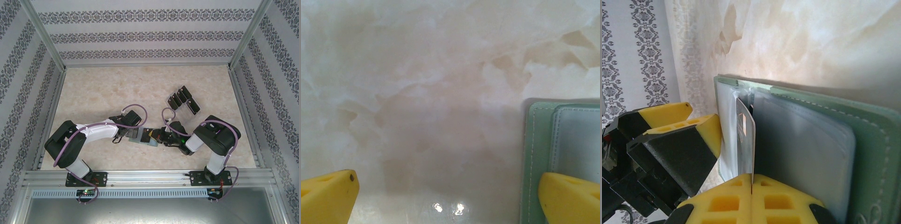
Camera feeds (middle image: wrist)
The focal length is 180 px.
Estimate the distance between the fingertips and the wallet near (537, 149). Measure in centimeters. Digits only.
4.9
